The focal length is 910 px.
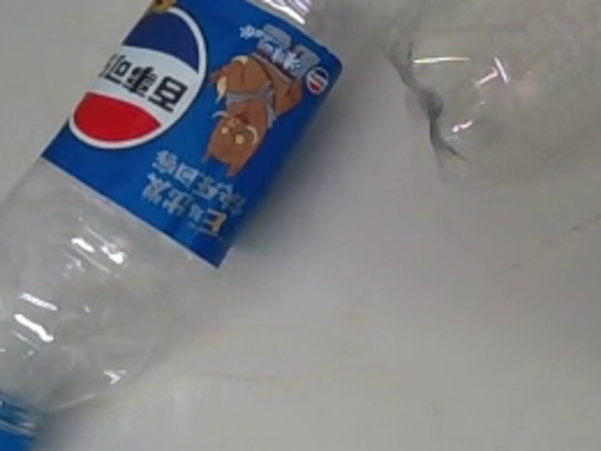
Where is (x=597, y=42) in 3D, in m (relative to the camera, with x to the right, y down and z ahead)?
(0.080, -0.049, 0.238)

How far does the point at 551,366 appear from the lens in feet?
0.849

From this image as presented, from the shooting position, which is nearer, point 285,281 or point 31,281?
point 31,281

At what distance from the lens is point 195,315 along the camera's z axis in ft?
0.997

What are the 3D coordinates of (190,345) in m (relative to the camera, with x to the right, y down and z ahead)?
(-0.035, 0.039, 0.300)

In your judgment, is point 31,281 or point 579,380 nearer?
point 579,380

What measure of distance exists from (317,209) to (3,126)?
0.140 metres

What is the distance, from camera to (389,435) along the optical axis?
26.7cm

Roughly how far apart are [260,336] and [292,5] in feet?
0.353

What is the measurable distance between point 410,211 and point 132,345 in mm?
97

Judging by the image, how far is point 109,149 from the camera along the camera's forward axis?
11.10 inches

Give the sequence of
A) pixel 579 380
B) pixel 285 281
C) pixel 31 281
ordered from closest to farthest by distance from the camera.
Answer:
1. pixel 579 380
2. pixel 31 281
3. pixel 285 281

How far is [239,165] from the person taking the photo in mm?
276

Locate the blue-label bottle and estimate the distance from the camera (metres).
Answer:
[186,132], 0.276 metres

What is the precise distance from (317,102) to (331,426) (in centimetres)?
10.0

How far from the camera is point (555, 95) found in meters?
0.242

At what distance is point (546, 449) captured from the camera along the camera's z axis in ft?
0.823

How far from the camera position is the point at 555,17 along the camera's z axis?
237 millimetres
